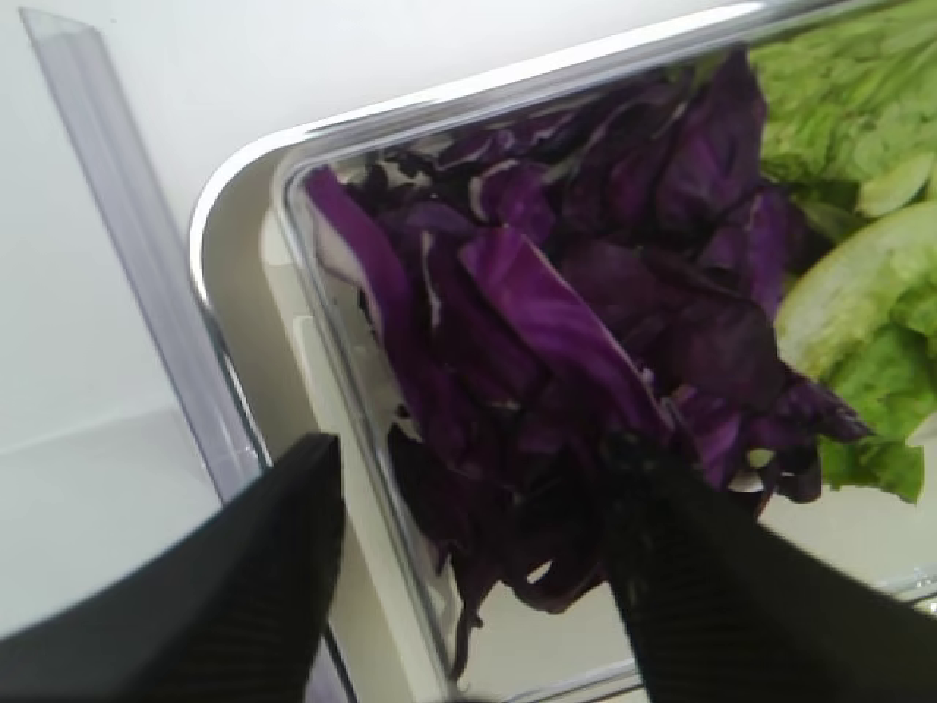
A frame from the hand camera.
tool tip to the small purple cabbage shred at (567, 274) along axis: 5.5 centimeters
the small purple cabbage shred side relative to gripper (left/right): right
